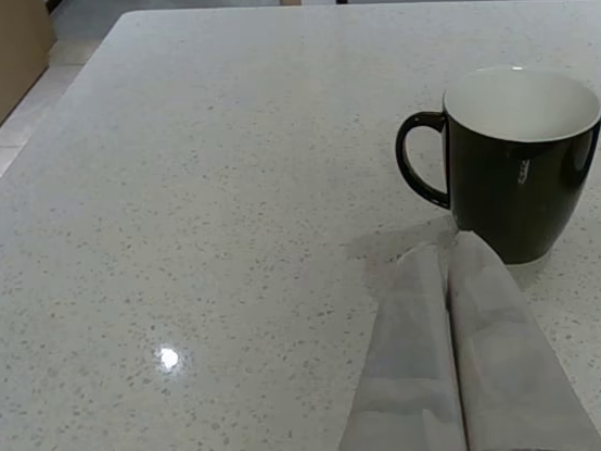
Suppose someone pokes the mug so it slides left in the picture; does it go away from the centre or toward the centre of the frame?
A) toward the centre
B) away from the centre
A) toward the centre
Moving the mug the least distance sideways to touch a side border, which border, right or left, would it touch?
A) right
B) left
A) right
